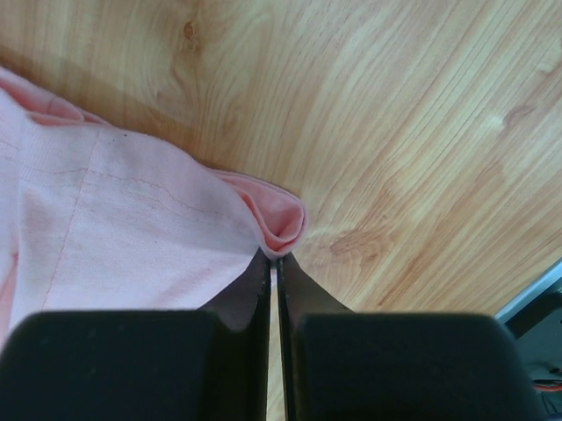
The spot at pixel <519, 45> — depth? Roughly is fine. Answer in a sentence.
From the lens, the spot at pixel <519, 45> is about 11 cm away.
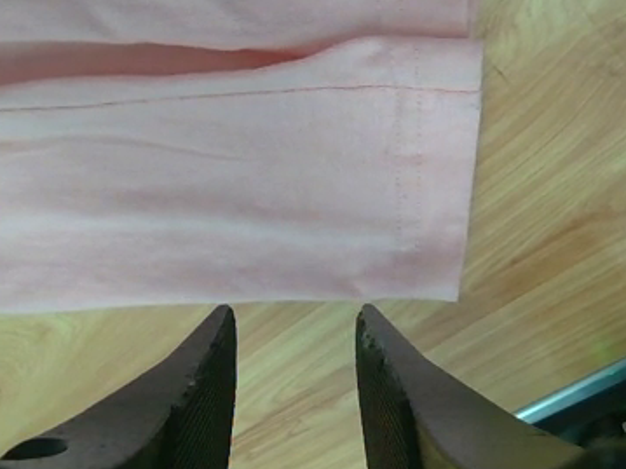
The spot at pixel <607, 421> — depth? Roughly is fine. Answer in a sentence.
From the lens, the spot at pixel <607, 421> is about 28 cm away.
